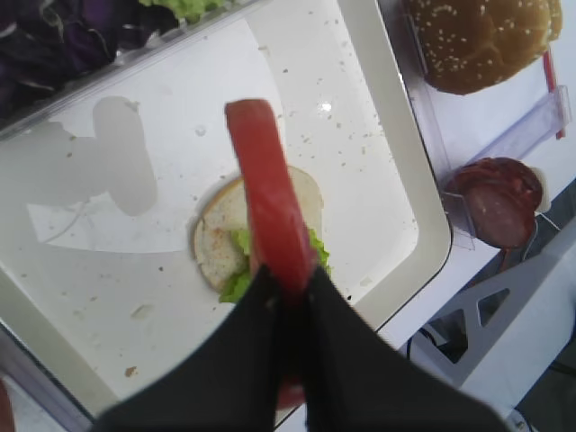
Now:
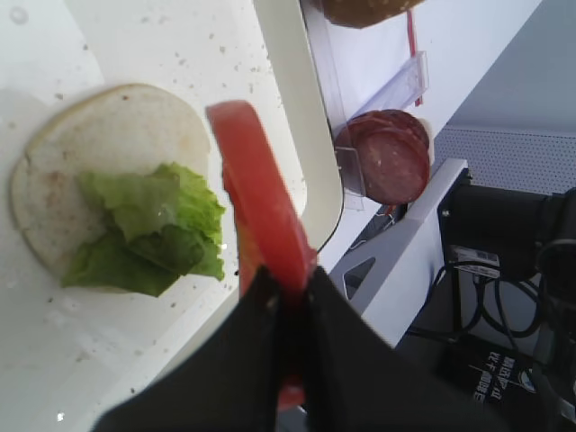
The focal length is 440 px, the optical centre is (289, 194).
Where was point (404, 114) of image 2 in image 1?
[515, 163]
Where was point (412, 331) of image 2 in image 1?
[555, 367]
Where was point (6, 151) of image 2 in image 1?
[191, 214]
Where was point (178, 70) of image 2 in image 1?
[303, 147]
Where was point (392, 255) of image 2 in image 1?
[528, 287]
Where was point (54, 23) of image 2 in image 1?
[220, 132]
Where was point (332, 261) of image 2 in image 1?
[449, 291]
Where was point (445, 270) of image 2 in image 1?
out of view
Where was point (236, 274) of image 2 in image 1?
[349, 297]
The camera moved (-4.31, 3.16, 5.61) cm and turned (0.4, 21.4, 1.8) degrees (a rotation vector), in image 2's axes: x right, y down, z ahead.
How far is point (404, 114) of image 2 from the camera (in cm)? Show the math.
Match in image 1: (515, 163)
Lens distortion: small
Without the rotation = (515, 163) rotated by (-0.4, -21.4, -1.8) degrees = (333, 165)
Disparity in x = 333 - 404 = -71 px
Pixels from centre = 333 - 289 = 44 px
Depth = (focal length * move right - pixels from centre * move ahead) / disparity = (440 * (-4.31) - 44 * 5.61) / (-71) = (-1896.4 - 246.84) / (-71) = -2143.24 / (-71) = 30.2 cm
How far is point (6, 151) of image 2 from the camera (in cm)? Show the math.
Match in image 1: (191, 214)
Lens distortion: small
Without the rotation = (191, 214) rotated by (-0.4, -21.4, -1.8) degrees = (-6, 227)
Disparity in y = 227 - 151 = 76 px
Pixels from centre = 227 - 194 = 33 px
Depth = (focal length * move down - pixels from centre * move ahead) / disparity = (440 * 3.16 - 33 * 5.61) / 76 = (1390.4 - 185.13) / 76 = 1205.27 / 76 = 15.9 cm
